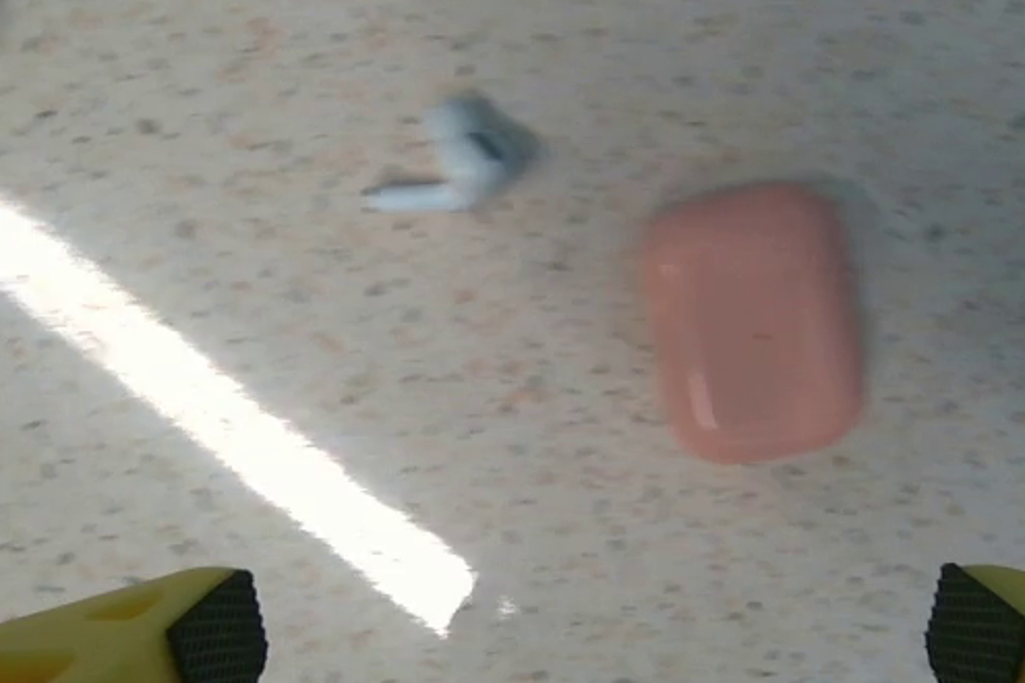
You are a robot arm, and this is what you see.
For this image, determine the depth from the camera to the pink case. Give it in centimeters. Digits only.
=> 16.9
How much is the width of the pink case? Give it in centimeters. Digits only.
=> 4.4
